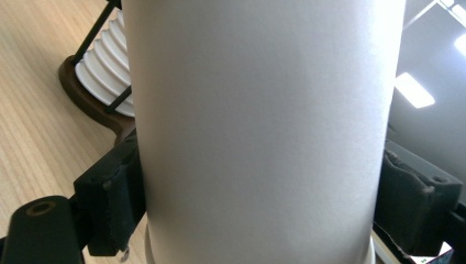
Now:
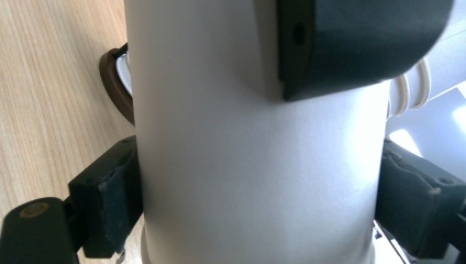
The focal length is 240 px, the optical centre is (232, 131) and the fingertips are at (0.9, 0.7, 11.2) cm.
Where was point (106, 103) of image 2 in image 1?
[73, 113]
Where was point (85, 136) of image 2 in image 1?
[53, 150]
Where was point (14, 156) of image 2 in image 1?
out of view
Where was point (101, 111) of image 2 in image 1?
[69, 122]
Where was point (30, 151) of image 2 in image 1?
out of view
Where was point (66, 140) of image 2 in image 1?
[30, 157]
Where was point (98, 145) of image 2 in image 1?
[71, 156]
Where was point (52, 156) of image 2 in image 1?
[15, 177]
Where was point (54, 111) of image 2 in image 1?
[10, 131]
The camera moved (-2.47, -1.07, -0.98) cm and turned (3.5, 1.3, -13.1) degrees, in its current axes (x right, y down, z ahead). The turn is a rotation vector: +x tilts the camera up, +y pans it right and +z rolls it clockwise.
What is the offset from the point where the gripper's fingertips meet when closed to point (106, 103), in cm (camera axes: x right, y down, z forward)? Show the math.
Same point in image 1: (73, 113)
Lens distortion: small
Without the rotation = (73, 113) rotated by (-3.5, -1.3, 13.1) degrees = (73, 91)
Disparity in x = 73 - 106 = -33 px
Pixels from centre = 73 - 232 = -159 px
Depth = (focal length * move right - pixels from centre * move ahead) / disparity = (240 * (-2.47) - (-159) * (-0.98)) / (-33) = (-592.8 - 155.82) / (-33) = -748.62 / (-33) = 22.7 cm
Right of the camera = (x - centre x) * depth / focal length = (106 - 232) * 22.7 / 240 = -11.9 cm
Down from the camera = (y - centre y) * depth / focal length = (103 - 131) * 22.7 / 240 = -2.6 cm
From the fingertips = (right, down, depth) - fingertips = (-11.9, -2.6, 22.7) - (0.9, 0.7, 11.2) = (-12.8, -3.3, 11.5) cm
Between the fingers? no
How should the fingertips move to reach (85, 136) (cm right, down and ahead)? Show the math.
Same point in image 1: (53, 150)
Lens distortion: small
Without the rotation = (53, 150) rotated by (-3.5, -1.3, 13.1) degrees = (43, 123)
Disparity in x = 43 - 85 = -42 px
Pixels from centre = 43 - 232 = -189 px
Depth = (focal length * move right - pixels from centre * move ahead) / disparity = (240 * (-2.47) - (-189) * (-0.98)) / (-42) = (-592.8 - 185.22) / (-42) = -778.02 / (-42) = 18.5 cm
Right of the camera = (x - centre x) * depth / focal length = (85 - 232) * 18.5 / 240 = -11.3 cm
Down from the camera = (y - centre y) * depth / focal length = (136 - 131) * 18.5 / 240 = 0.4 cm
From the fingertips = (right, down, depth) - fingertips = (-11.3, 0.4, 18.5) - (0.9, 0.7, 11.2) = (-12.2, -0.3, 7.3) cm
Between the fingers? no
